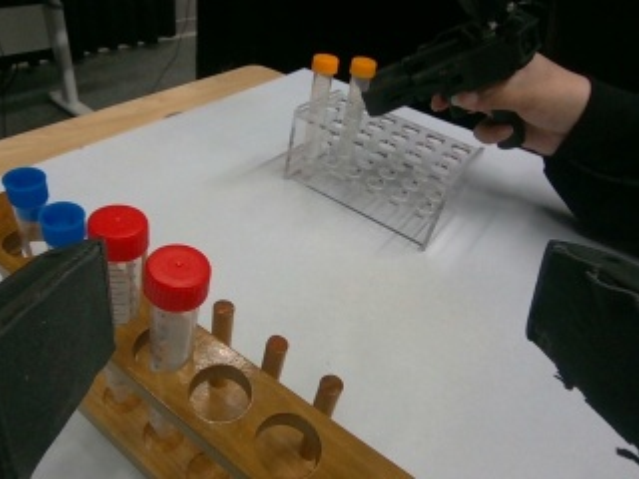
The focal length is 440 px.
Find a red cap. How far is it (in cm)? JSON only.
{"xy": [178, 268], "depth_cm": 13.8}
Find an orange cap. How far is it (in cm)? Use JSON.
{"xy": [324, 62], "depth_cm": 36.0}
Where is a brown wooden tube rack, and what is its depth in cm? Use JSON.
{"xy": [246, 424], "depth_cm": 14.8}
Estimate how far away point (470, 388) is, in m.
0.27
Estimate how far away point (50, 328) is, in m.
0.07
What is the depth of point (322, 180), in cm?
41.8
